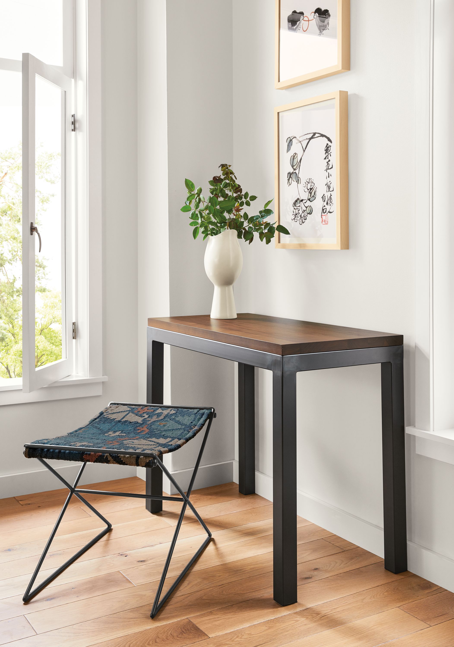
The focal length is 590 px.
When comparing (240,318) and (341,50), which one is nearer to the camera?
(341,50)

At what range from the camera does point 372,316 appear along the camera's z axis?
2166mm

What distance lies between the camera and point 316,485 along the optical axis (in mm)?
2486

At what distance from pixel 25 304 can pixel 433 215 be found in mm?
1705

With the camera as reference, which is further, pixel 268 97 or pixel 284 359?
pixel 268 97

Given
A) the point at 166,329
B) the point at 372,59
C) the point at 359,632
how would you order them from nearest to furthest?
1. the point at 359,632
2. the point at 372,59
3. the point at 166,329

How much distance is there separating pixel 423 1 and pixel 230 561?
79.5 inches

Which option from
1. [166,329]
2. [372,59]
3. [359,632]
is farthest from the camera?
[166,329]

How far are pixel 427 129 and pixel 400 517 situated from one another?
4.26 ft

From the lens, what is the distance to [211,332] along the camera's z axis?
214cm

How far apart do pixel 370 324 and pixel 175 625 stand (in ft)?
3.97

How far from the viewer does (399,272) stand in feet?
6.70

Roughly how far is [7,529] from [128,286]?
1.30 metres

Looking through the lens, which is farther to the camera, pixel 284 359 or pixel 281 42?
pixel 281 42

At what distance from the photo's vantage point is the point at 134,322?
123 inches

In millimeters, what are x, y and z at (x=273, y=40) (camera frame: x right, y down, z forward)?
(205, -1257, 2604)

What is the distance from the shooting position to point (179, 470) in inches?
112

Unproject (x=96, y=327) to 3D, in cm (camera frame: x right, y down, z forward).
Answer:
(-67, 2, 301)

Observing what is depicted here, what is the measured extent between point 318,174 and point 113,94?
1.27m

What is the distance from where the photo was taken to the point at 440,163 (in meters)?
1.89

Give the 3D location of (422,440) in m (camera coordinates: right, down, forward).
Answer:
(0.65, 0.39, 1.96)

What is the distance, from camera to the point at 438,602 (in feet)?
6.10

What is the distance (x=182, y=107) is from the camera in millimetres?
2791
